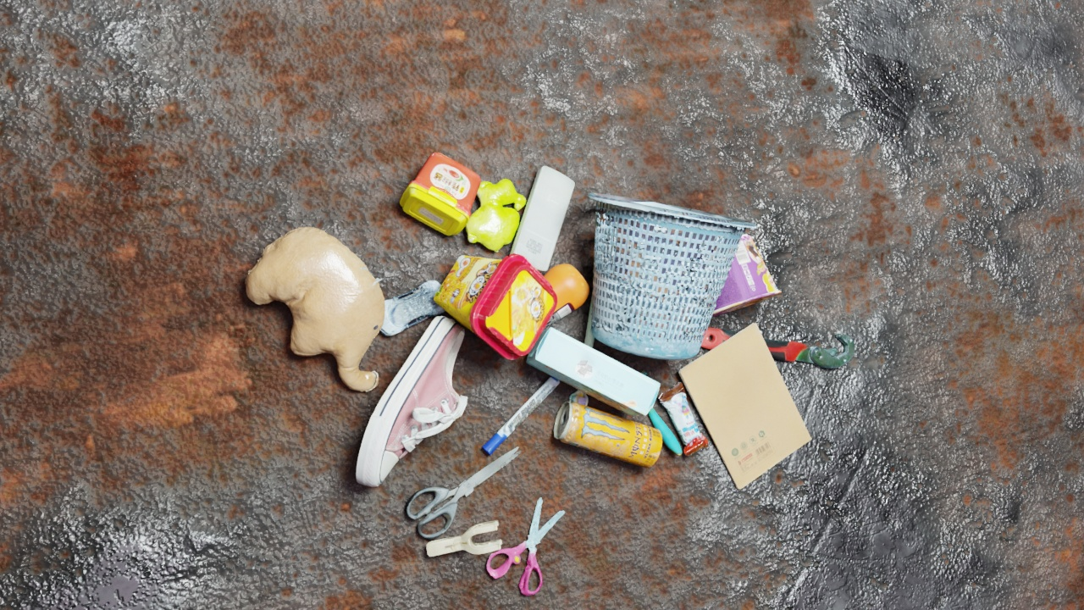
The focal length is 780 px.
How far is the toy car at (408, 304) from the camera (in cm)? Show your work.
Edges: (381, 333), (440, 306)
Real span across the line of sight ≈ 8.7 cm
Span in the image = √((440 - 381)² + (333 - 306)²) = 65 px
Distance from the camera = focal length × real span / span in the image = 780 × 8.7 / 65 = 104.4 cm
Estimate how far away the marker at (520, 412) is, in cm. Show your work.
Edges: (556, 379), (484, 452)
Real span across the line of sight ≈ 14.3 cm
Span in the image = √((556 - 484)² + (452 - 379)²) = 103 px
Distance from the camera = focal length × real span / span in the image = 780 × 14.3 / 103 = 108.3 cm
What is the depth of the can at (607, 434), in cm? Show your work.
Edges: (555, 418), (661, 450)
Real span across the line of sight ≈ 15.5 cm
Span in the image = √((661 - 555)² + (450 - 418)²) = 111 px
Distance from the camera = focal length × real span / span in the image = 780 × 15.5 / 111 = 108.9 cm
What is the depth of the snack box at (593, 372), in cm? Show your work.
Edges: (535, 344), (654, 404)
Real span across the line of sight ≈ 18.1 cm
Span in the image = √((654 - 535)² + (404 - 344)²) = 133 px
Distance from the camera = focal length × real span / span in the image = 780 × 18.1 / 133 = 106.2 cm
